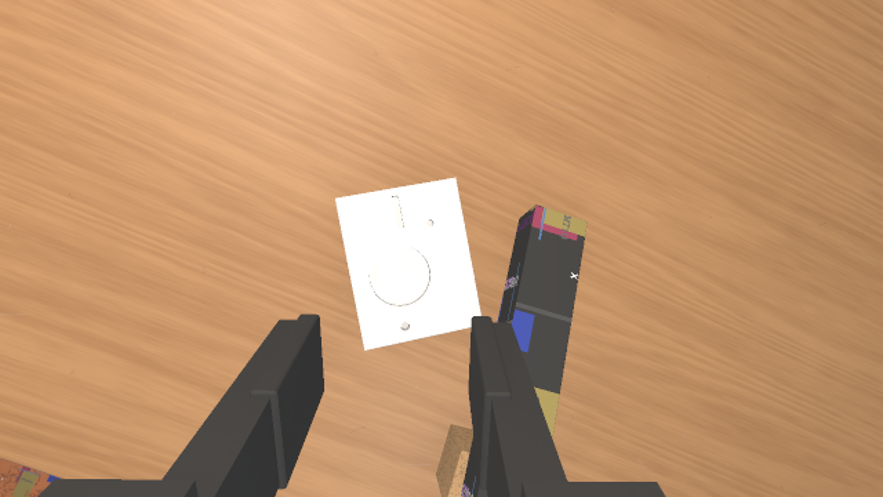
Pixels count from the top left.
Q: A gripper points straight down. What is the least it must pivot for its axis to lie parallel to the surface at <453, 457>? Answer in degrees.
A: 2
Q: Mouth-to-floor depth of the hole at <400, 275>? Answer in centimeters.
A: 0.8
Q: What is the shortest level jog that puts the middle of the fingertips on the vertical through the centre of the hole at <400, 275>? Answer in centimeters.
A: 1.4
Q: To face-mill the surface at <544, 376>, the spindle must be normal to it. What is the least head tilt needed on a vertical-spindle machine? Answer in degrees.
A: 15
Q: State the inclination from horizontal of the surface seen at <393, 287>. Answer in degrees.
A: 0
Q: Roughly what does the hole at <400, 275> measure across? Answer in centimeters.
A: 4.7
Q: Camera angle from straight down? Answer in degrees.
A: 8
